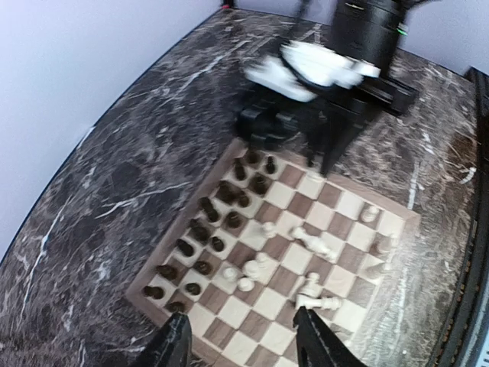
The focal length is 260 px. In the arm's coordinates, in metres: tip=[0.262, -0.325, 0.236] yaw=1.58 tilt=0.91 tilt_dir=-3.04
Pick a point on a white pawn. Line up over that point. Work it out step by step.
White pawn: pixel (311, 288)
Spot straight below the gripper: (264, 315)
Gap right in the picture ~ 0.052 m
Gap up in the picture ~ 0.027 m
Picture right, in the arm's axes = (cos(yaw), sin(yaw)) = (cos(1.58), sin(1.58)) = (-0.009, 1.000)
Picture up, in the arm's axes = (-sin(yaw), cos(yaw)) = (-1.000, -0.009)
Move = gap right * picture right + gap up * picture up = 0.052 * (-0.009, 1.000) + 0.027 * (-1.000, -0.009) = (-0.027, 0.052) m
Goal = tip + move = (0.262, -0.325) + (-0.027, 0.052) = (0.235, -0.273) m
Distance to move = sqrt((-0.027)**2 + 0.052**2) = 0.059 m
Already lined up (within 0.02 m)? 0.059 >= 0.02, so no
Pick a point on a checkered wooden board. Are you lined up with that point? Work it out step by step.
Checkered wooden board: pixel (245, 328)
Spot straight below the gripper: (264, 315)
Gap right in the picture ~ -0.022 m
Gap up in the picture ~ -0.015 m
Picture right, in the arm's axes = (cos(yaw), sin(yaw)) = (cos(1.58), sin(1.58)) = (-0.009, 1.000)
Picture up, in the arm's axes = (-sin(yaw), cos(yaw)) = (-1.000, -0.009)
Move = gap right * picture right + gap up * picture up = -0.022 * (-0.009, 1.000) + (-0.015) * (-1.000, -0.009) = (0.015, -0.022) m
Goal = tip + move = (0.262, -0.325) + (0.015, -0.022) = (0.277, -0.347) m
Distance to move = sqrt(0.015**2 + (-0.022)**2) = 0.027 m
Lined up (within 0.02 m)? 0.027 >= 0.02, so no
